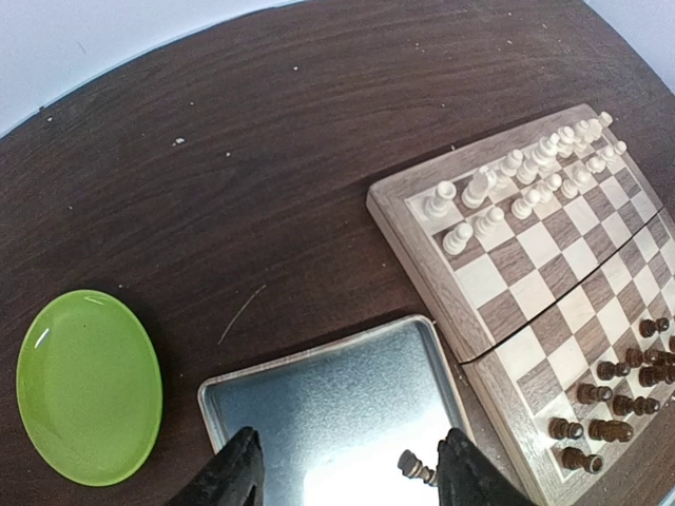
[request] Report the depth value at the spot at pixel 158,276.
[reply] 25.2 centimetres.
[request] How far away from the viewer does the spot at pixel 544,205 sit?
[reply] 25.9 centimetres.
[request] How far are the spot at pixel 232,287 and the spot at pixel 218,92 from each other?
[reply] 20.4 centimetres.
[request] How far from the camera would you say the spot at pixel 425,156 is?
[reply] 29.6 centimetres.
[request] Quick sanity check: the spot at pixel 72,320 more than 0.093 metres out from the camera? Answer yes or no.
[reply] Yes.
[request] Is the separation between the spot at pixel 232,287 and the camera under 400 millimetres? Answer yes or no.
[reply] Yes.
